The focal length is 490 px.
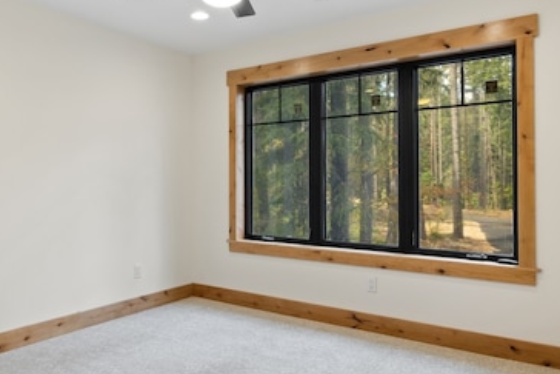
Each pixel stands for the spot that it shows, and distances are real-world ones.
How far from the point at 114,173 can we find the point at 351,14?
2.46 meters

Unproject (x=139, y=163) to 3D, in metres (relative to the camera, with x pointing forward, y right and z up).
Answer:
(4.54, -1.36, 0.22)

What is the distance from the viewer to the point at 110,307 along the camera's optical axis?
4.16 metres

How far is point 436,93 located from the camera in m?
4.07

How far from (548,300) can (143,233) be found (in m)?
3.28

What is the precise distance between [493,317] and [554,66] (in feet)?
5.76

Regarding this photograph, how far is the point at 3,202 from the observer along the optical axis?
3353 millimetres

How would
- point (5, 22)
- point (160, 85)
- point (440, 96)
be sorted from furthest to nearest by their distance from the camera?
point (160, 85), point (440, 96), point (5, 22)

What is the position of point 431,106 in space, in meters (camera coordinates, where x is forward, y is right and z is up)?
(4.08, 1.19, 0.64)

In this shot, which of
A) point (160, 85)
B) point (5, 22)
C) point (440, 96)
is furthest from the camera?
point (160, 85)

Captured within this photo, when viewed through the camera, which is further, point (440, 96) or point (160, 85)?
point (160, 85)

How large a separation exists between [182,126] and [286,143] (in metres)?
1.14

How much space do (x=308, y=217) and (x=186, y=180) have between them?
4.55ft

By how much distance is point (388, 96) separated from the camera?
4.28 metres

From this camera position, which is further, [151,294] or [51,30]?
[151,294]

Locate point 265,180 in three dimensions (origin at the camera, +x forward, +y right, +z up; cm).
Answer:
(499, -17, 6)

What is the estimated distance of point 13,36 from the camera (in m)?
3.41

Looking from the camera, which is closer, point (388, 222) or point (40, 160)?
point (40, 160)

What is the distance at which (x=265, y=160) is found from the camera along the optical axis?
16.4ft

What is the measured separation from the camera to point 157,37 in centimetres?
452

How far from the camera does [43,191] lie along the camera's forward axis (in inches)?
143

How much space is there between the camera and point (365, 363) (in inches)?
133

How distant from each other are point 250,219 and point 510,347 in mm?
2489
